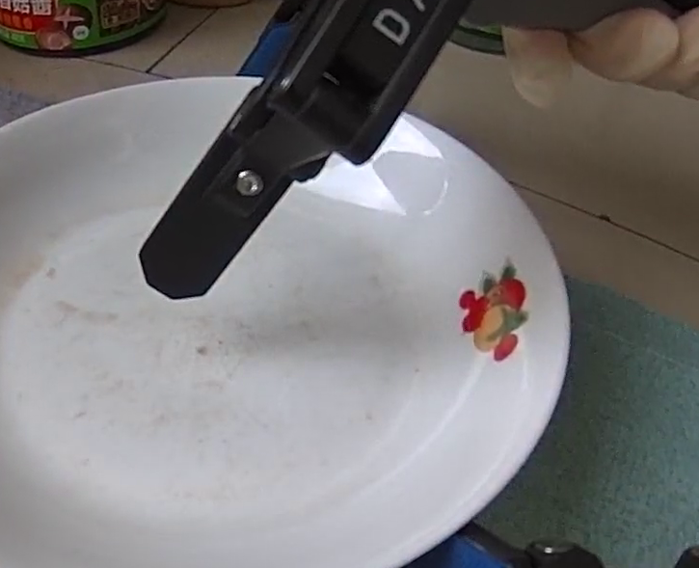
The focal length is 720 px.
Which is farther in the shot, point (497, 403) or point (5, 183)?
point (5, 183)

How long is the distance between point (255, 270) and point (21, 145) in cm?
7.6

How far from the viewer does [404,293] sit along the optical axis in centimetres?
18.7

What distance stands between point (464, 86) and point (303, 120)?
253 mm

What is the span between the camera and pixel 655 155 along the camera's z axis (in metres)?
0.344

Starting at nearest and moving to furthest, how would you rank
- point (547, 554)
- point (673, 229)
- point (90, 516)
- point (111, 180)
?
point (547, 554)
point (90, 516)
point (111, 180)
point (673, 229)

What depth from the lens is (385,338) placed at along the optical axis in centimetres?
18.2

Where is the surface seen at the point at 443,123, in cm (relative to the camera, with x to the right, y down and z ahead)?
(4.5, -7.3, 32.3)

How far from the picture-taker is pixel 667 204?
315 mm

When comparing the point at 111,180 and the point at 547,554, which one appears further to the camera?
the point at 111,180

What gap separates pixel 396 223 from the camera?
7.72 inches

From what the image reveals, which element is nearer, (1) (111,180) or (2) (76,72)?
(1) (111,180)

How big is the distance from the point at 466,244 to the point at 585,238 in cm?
12.5

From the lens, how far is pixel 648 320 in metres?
0.254

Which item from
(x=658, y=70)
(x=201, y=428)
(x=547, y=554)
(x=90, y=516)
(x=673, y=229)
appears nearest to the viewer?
(x=547, y=554)

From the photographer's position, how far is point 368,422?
0.549 feet

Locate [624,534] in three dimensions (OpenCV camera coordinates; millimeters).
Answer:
(85, 71, 194)

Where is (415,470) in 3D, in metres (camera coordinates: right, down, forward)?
(0.015, 0.040, 0.153)

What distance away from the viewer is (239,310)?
0.186 meters

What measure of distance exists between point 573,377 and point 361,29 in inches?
6.11

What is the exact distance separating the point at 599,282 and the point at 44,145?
0.203m

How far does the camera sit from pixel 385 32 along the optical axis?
114 mm
